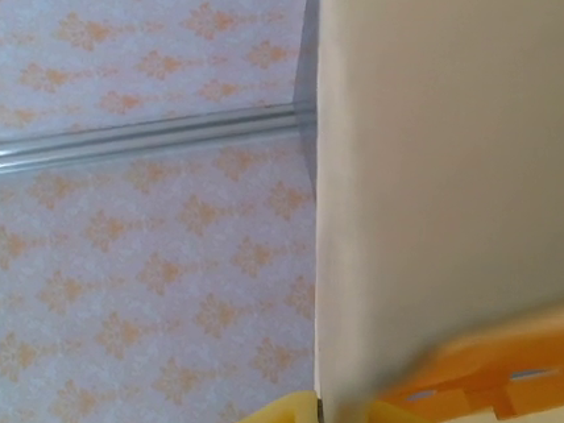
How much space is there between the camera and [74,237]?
28.02 inches

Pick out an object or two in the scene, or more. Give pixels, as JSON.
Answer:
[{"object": "thin upright panel", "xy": [531, 113]}]

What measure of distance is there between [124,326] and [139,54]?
33.5 centimetres

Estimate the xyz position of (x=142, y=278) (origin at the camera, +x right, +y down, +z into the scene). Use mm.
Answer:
(-181, 89, 699)

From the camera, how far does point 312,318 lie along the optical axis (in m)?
0.691

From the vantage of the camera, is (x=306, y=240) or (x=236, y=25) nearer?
(x=236, y=25)

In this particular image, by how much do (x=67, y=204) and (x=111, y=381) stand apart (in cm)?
24.1

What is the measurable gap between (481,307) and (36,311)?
2.370 ft

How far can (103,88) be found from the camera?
64.1cm

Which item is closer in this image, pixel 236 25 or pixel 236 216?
pixel 236 25

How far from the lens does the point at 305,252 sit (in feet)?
2.356

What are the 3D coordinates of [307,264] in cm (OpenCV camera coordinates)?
(3.7, 7.3, 71.3)

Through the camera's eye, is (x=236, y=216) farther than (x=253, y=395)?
Yes

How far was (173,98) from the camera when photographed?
0.687m

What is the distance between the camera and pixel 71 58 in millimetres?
577

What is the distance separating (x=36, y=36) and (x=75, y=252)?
285 millimetres

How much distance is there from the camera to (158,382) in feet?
2.169

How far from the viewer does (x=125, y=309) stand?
2.254ft
